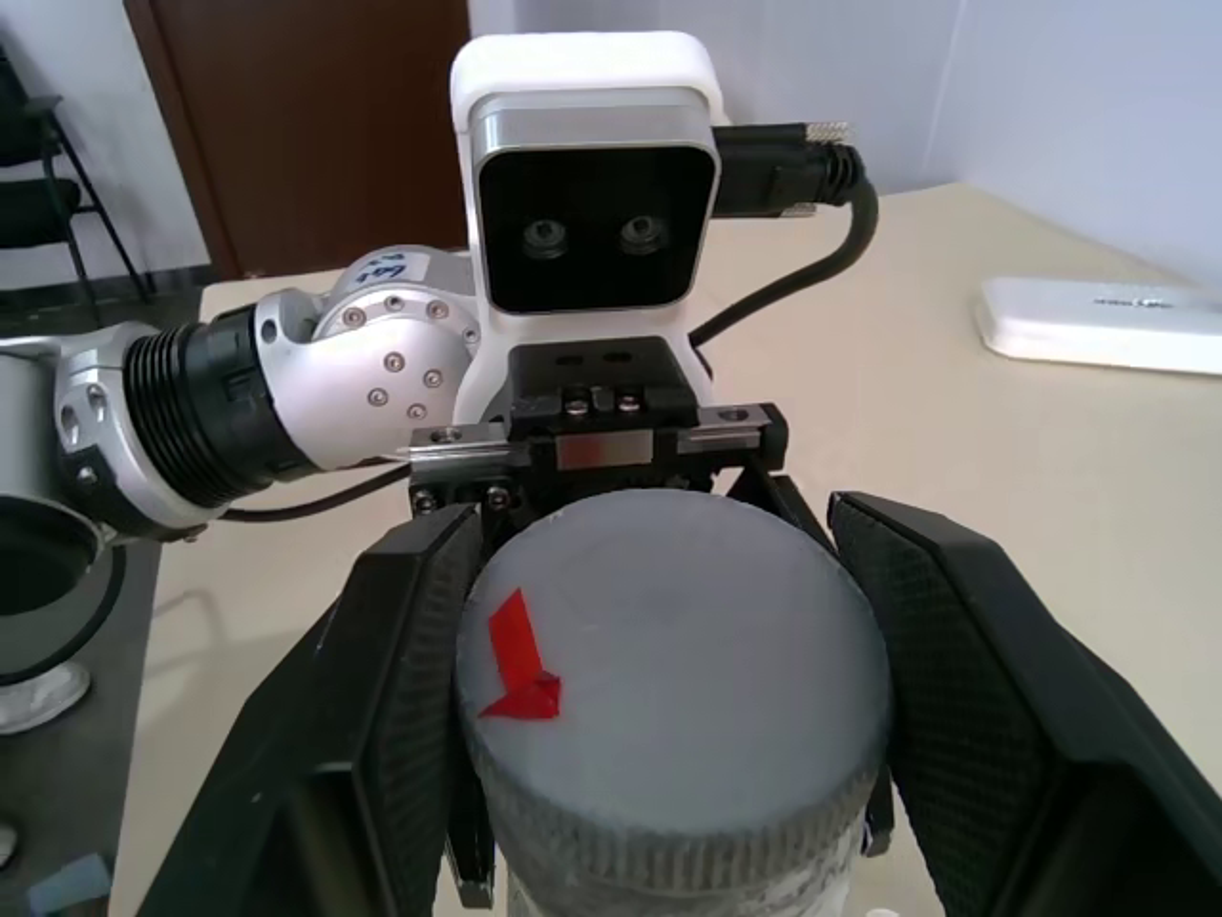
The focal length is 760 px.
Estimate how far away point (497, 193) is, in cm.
12.2
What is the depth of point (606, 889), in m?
0.067
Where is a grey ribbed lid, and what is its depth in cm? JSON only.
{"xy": [707, 759], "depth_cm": 6.9}
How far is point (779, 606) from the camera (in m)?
0.083
